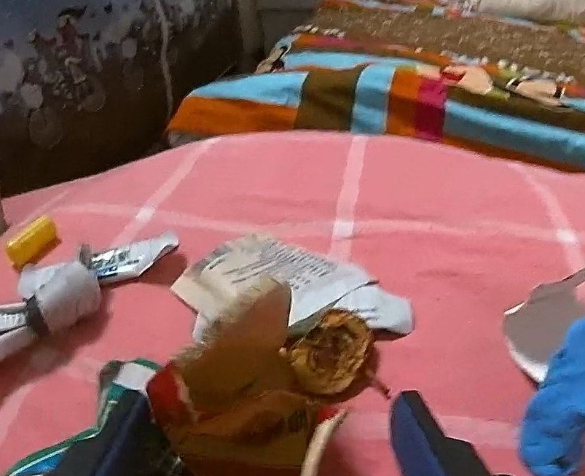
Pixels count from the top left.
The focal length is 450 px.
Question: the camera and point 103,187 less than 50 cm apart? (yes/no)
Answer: Yes.

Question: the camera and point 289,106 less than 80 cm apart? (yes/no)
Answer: Yes.

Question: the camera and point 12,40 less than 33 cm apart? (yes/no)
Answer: No.

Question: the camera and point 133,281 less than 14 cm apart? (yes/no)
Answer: No.

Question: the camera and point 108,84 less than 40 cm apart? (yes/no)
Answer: No.

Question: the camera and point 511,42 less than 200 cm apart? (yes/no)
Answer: Yes.

